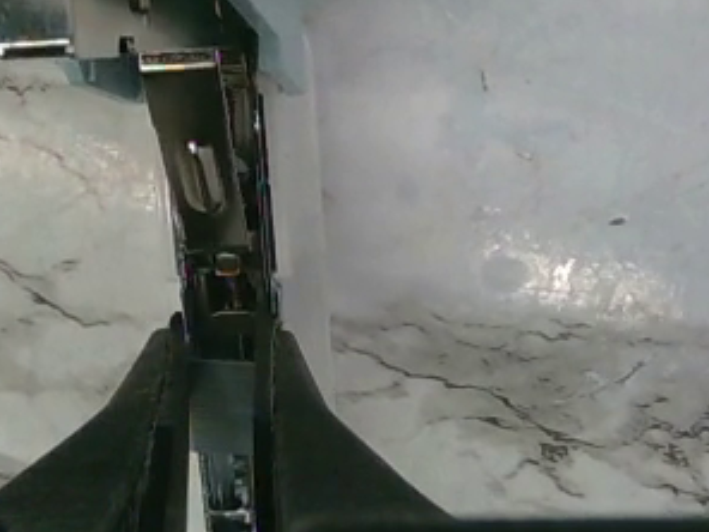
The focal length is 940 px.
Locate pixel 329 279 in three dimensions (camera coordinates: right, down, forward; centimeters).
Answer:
(-0.5, 0.2, 18.3)

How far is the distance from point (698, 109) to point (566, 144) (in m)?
0.023

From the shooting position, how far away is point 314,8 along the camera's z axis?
0.165 m

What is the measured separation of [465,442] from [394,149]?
62mm

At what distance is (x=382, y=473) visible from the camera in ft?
0.301

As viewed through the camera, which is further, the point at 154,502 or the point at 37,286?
the point at 37,286

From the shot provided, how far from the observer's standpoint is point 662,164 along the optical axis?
0.173 meters

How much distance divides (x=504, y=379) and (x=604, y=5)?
7.3 cm

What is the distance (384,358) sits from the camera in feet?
0.618

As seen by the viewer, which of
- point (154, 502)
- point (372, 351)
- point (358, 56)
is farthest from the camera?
point (372, 351)

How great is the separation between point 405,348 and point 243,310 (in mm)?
50

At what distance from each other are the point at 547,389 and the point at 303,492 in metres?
0.112

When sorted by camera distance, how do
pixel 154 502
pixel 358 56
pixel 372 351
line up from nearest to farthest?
pixel 154 502 → pixel 358 56 → pixel 372 351

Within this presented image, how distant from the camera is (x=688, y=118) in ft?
0.558

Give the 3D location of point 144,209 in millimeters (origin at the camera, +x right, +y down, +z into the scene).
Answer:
(-41, -11, 179)

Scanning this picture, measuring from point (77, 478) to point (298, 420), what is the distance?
0.027m

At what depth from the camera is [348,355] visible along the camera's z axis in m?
0.188

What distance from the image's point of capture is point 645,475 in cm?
19.5

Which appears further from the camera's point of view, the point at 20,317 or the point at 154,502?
the point at 20,317

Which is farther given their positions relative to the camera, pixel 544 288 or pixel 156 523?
pixel 544 288

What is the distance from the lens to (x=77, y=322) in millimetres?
188

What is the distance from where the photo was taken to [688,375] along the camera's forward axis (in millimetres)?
187

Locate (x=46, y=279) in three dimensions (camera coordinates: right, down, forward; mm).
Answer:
(-62, 3, 185)
